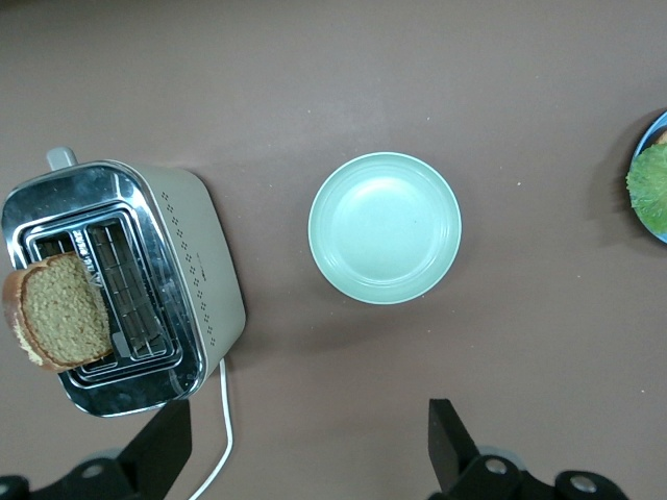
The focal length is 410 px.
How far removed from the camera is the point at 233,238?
0.559 metres

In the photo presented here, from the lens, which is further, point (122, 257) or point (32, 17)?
point (32, 17)

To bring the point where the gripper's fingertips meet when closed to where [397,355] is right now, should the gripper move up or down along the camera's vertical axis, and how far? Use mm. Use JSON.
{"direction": "down", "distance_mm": 83}

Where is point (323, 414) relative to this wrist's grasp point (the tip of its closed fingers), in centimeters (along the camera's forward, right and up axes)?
(43.2, -0.9, -17.4)

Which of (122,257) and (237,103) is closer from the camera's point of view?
(122,257)

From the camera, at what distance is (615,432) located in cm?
58.5

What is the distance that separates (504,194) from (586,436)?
1.247 feet

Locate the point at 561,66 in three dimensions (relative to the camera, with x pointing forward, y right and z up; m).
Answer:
(0.510, 0.286, 0.240)

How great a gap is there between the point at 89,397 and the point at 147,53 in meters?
0.425

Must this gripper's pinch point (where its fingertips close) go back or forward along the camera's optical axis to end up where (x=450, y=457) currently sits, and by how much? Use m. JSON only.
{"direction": "back", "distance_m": 0.044}

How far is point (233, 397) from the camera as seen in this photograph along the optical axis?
0.596m

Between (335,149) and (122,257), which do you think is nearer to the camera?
(122,257)

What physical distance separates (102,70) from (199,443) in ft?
1.789

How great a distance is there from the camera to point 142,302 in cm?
40.5

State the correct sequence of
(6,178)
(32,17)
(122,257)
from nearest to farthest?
(122,257), (32,17), (6,178)

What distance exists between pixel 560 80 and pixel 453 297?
312mm

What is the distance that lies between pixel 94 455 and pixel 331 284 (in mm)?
458

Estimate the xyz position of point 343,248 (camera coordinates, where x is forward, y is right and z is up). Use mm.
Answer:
(550, 9, 8)

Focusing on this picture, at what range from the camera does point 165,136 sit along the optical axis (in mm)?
540

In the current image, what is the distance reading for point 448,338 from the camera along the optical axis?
572 millimetres

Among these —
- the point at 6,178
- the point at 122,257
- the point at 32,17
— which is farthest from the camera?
the point at 6,178

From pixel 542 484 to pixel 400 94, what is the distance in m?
0.498

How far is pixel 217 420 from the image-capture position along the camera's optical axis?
1.969 feet

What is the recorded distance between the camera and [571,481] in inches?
3.79

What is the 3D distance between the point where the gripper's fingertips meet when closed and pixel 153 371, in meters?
0.293

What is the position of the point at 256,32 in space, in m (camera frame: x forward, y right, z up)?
(0.516, -0.103, 0.285)

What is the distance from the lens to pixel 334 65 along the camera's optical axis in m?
0.519
